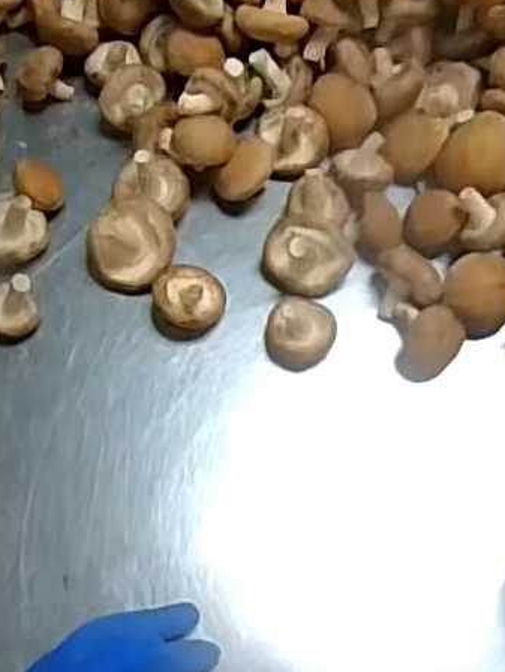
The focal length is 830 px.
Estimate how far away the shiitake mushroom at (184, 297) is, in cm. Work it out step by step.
Edge pixels: (151, 302), (227, 302)
Physical size ≈ 4.8 cm
Size in pixels = 227 − 151 = 76 px
Depth = focal length × physical size / size in pixels = 830 × 4.8 / 76 = 52.4 cm
